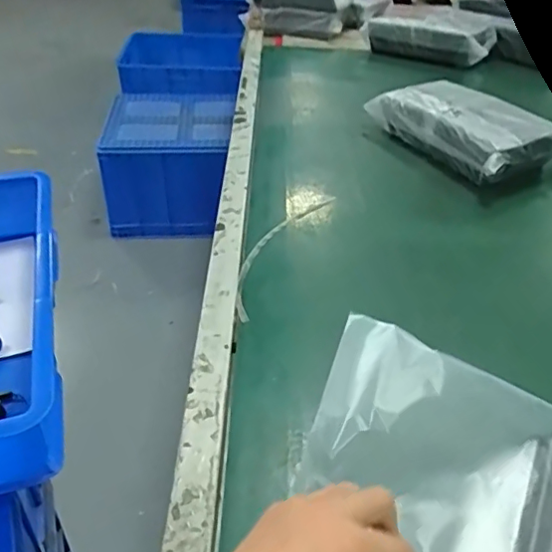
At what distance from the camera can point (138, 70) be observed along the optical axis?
7.563 ft

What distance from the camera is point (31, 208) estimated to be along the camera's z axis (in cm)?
72.0

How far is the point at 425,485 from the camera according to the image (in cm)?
43.5

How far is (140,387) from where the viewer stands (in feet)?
6.042

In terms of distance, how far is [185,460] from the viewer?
0.517 m

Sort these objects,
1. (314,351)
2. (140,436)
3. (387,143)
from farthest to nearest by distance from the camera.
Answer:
1. (140,436)
2. (387,143)
3. (314,351)

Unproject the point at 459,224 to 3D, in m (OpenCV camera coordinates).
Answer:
(0.290, -0.082, 0.882)

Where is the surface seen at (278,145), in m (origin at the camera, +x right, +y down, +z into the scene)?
(0.006, -0.242, 1.037)

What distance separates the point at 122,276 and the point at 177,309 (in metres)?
0.236

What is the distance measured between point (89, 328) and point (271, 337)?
4.660 ft

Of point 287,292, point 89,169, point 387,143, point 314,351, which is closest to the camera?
point 314,351

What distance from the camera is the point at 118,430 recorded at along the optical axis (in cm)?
187.9

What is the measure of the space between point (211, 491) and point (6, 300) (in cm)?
32.8

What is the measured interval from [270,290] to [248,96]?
61.0cm

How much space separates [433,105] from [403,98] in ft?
0.217

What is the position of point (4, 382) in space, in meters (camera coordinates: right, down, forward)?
(-0.271, 0.106, 0.551)

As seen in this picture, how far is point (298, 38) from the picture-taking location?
1.650 meters

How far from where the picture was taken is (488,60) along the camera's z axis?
4.603 feet

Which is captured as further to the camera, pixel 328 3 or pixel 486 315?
pixel 328 3

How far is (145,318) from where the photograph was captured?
71.77 inches

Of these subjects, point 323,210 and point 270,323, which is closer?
point 270,323

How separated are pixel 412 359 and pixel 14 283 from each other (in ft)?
1.489

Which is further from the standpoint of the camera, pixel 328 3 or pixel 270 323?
pixel 328 3
